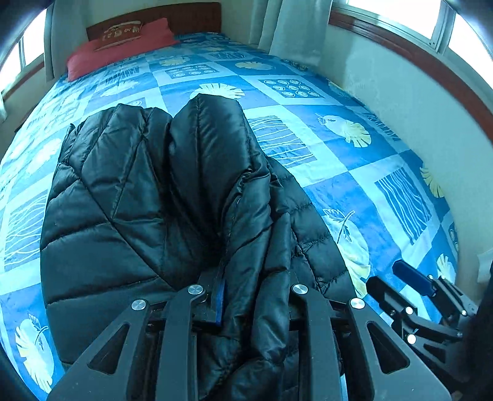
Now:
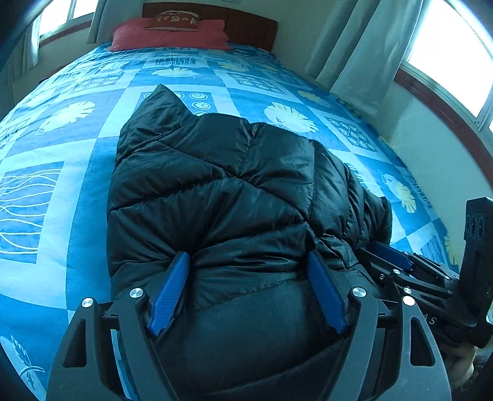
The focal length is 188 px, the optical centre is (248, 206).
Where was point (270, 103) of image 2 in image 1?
[198, 86]
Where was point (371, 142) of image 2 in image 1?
[316, 90]
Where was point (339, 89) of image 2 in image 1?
[277, 49]
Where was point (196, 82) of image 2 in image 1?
[134, 91]
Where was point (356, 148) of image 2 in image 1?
[291, 99]
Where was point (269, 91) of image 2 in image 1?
[201, 74]
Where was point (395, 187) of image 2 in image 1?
[339, 125]
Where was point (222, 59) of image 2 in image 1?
[165, 57]
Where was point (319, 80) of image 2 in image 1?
[260, 46]
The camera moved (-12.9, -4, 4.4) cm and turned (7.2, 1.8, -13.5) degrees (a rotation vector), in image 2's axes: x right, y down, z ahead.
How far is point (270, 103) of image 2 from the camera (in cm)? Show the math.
Match in image 1: (198, 86)
Lens distortion: too large to triangulate
Depth by eye ≈ 40.4 cm
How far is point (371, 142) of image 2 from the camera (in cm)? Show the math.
Match in image 1: (316, 90)
Lens distortion: too large to triangulate
Depth by eye ≈ 50.1 cm
